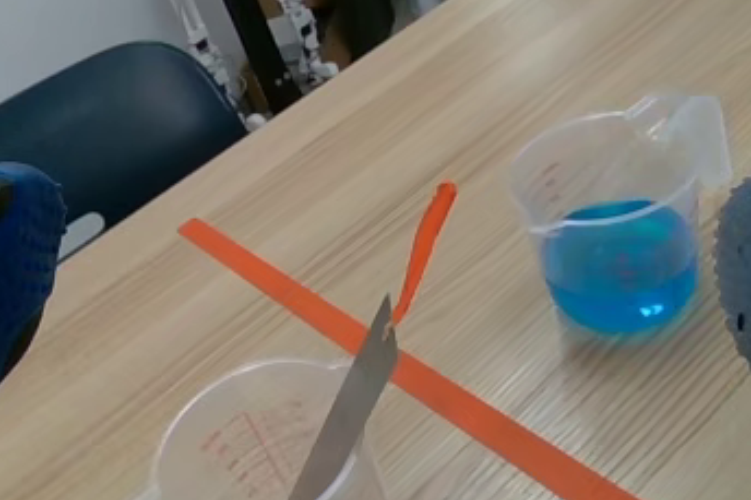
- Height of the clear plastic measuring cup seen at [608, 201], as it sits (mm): 82
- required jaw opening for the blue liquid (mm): 72
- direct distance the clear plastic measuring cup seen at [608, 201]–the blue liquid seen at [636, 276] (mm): 79
